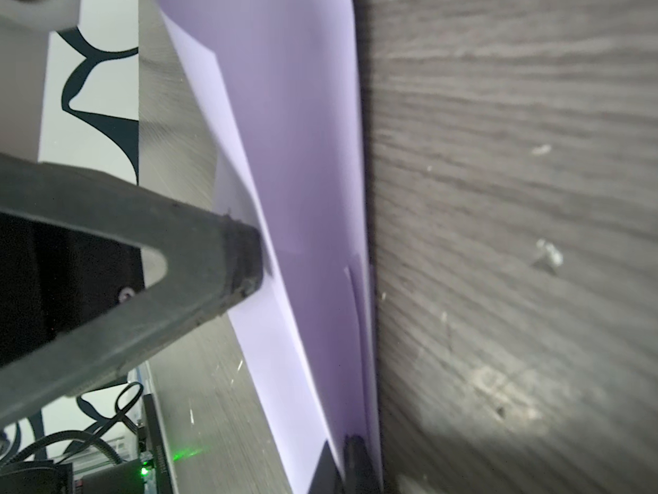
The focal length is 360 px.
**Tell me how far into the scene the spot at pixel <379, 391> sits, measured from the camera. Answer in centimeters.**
8.8 centimeters

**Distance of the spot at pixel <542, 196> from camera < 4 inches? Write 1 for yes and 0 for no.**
1

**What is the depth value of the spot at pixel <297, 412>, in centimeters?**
11.9 centimeters

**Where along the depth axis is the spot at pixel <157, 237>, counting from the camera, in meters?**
0.081 meters

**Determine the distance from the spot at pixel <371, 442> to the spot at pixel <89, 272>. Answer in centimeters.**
9.4 centimeters

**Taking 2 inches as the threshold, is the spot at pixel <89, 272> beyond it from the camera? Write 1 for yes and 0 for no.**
1

